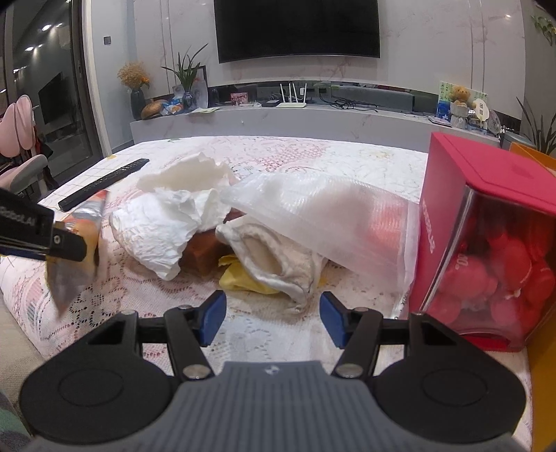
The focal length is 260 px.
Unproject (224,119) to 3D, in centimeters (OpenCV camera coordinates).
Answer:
(-37.4, -85.1, 176.7)

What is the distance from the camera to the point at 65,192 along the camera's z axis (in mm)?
447

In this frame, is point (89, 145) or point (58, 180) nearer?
point (58, 180)

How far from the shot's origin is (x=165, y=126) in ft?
6.525

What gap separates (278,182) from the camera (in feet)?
0.611

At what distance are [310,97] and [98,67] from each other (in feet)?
6.749

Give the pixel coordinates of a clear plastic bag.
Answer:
(330, 223)

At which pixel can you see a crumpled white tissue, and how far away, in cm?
[160, 233], 20.0 cm

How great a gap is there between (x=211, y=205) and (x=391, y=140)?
1555mm

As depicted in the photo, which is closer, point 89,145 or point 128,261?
point 128,261

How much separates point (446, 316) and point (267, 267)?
0.124 metres

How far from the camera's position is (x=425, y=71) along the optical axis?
126.5 cm

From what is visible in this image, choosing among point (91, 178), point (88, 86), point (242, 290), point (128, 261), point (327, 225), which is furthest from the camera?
point (88, 86)

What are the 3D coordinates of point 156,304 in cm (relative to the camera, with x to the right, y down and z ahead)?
(-9.7, 5.6, 19.3)

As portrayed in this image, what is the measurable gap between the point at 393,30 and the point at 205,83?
153.8cm

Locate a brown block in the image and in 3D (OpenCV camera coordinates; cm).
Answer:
(203, 252), at (-5.6, 1.4, 20.0)

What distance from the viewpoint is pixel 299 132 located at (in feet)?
5.358

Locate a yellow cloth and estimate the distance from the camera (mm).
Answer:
(240, 278), 196 mm

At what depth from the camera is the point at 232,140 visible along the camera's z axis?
0.578 m

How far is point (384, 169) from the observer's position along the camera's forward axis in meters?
0.392

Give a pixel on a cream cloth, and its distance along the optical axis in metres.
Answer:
(278, 257), 0.167 metres

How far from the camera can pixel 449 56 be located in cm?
112.0
